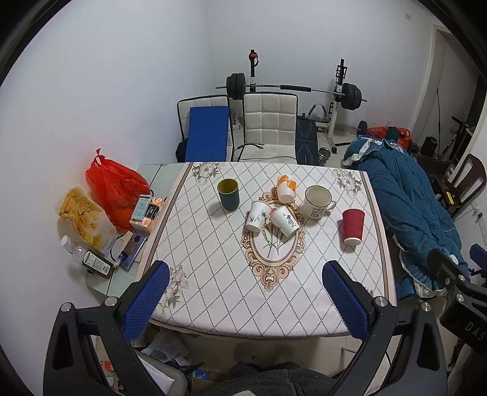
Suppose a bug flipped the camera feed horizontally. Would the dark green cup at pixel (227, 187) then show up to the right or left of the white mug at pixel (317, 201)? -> right
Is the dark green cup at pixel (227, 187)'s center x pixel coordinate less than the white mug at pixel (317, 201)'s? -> yes
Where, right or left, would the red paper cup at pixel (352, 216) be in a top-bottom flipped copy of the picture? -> right
